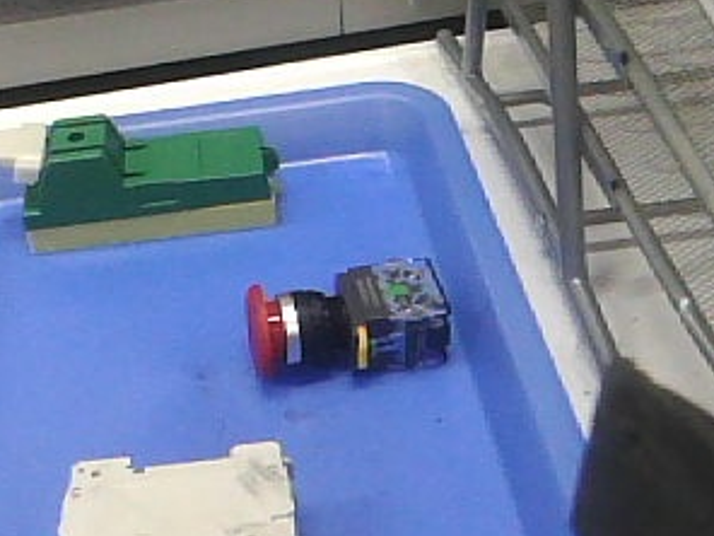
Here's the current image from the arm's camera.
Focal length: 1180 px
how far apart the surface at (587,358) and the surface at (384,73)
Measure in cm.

Approx. 23.1 centimetres

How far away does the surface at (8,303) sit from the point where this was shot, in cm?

Approx. 51.9 centimetres

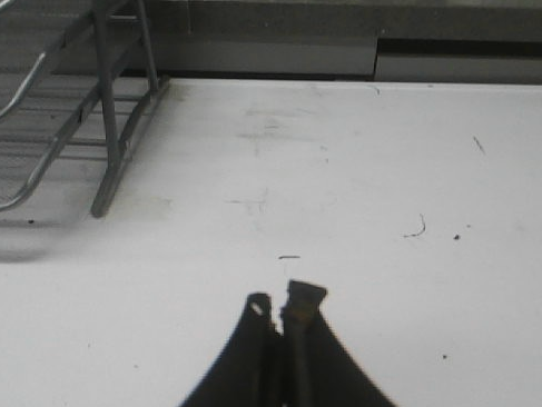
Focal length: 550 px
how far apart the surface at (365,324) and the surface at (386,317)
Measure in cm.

Approx. 1.5 centimetres

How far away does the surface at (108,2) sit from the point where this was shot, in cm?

Approx. 45.3 centimetres

